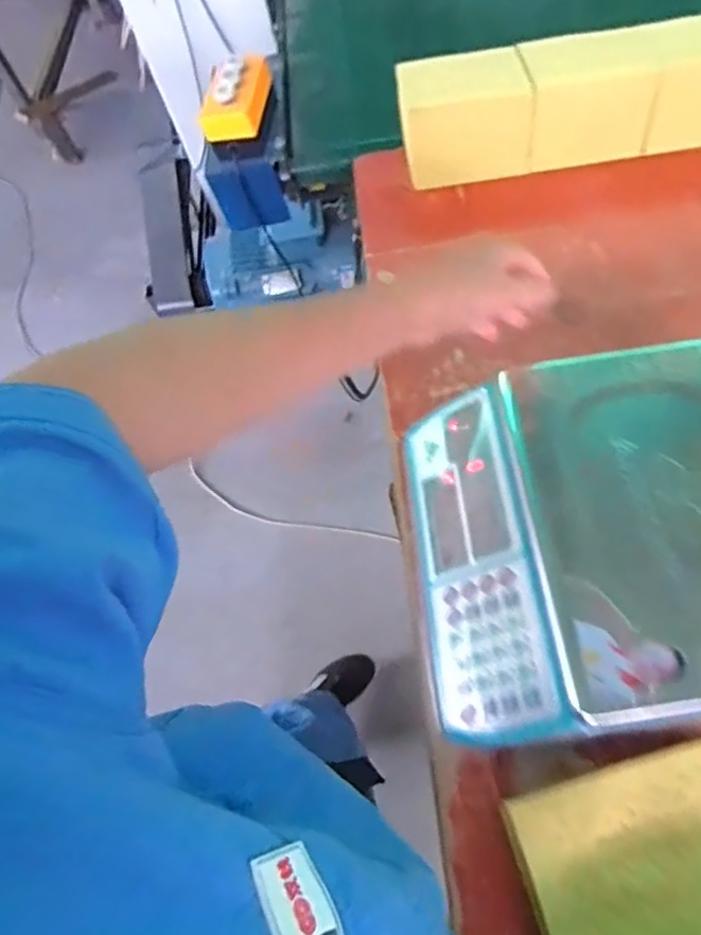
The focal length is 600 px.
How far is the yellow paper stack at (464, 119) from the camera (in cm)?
82.6
